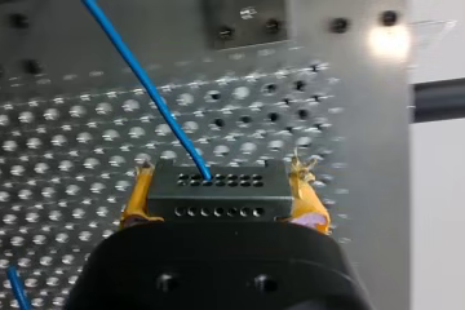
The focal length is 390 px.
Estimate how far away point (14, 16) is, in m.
0.266
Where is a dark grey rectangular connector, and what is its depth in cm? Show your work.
Location: (247, 193)
Edge pixels: (150, 190), (289, 190)
Span in the image = 289 - 150 = 139 px
Real span ≈ 4.5 cm
Depth = focal length · real span / span in the image = 390 · 4.5 / 139 = 12.6 cm
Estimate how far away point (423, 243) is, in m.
0.317
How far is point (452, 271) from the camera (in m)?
0.321
